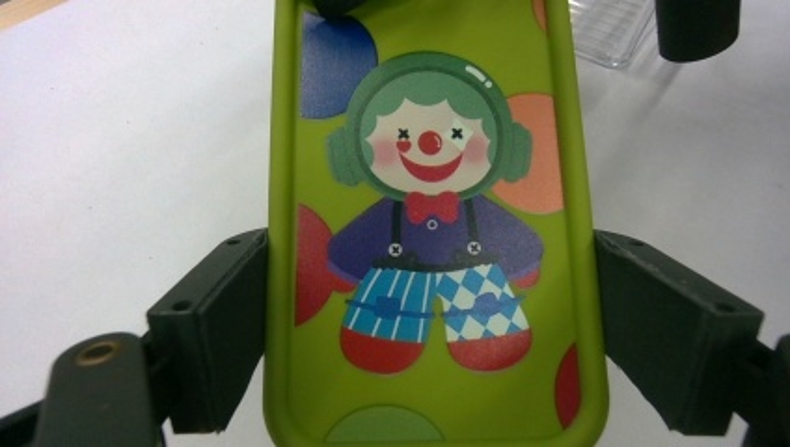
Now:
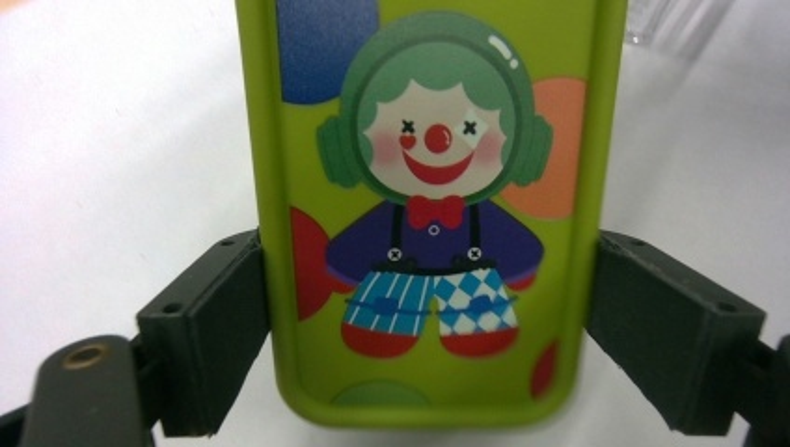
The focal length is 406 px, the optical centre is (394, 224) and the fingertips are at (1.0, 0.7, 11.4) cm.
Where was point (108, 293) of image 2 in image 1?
[116, 294]
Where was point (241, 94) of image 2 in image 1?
[245, 107]
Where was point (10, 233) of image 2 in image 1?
[23, 235]
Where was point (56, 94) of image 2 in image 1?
[70, 104]
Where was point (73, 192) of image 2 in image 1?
[85, 197]
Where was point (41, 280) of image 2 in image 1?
[52, 280]
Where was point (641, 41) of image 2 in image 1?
[619, 66]
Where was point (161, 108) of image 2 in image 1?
[168, 119]
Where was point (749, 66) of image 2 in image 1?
[718, 89]
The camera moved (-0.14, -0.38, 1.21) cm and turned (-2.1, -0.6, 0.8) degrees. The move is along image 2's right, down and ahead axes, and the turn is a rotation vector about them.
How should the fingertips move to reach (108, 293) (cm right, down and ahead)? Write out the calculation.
In image 1: (116, 294)
Lens distortion: small
Corrected for the turn = (116, 294) rotated by (2.1, 0.6, -0.8) degrees = (125, 282)
Shift in x = 125 - 108 = 17 px
Pixels from centre = 125 - 394 = -269 px
Depth = (focal length × move right - pixels from centre × move ahead) / shift = (406 × (-0.14) - (-269) × 1.21) / 17 = (-56.84 - (-325.49)) / 17 = 268.65 / 17 = 15.8 cm
Right of the camera ≈ -11.3 cm
Down from the camera ≈ 2.7 cm
Offset = (right, down, depth) - fingertips = (-11.3, 2.7, 15.8) - (1.0, 0.7, 11.4) = (-12.3, 2.0, 4.4) cm
Between the fingers? no
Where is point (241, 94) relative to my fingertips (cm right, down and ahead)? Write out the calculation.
In image 1: (245, 107)
Lens distortion: small
Corrected for the turn = (245, 107) rotated by (2.1, 0.6, -0.8) degrees = (246, 93)
Shift in x = 246 - 241 = 5 px, too small to triangulate
Depth by eye ≈ 22.0 cm
Right of the camera = (x - centre x) × depth / focal length = (241 - 394) × 22.0 / 406 = -8.3 cm
Down from the camera = (y - centre y) × depth / focal length = (94 - 224) × 22.0 / 406 = -7.0 cm
Offset = (right, down, depth) - fingertips = (-8.3, -7.0, 22.0) - (1.0, 0.7, 11.4) = (-9.3, -7.7, 10.6) cm
Between the fingers? no
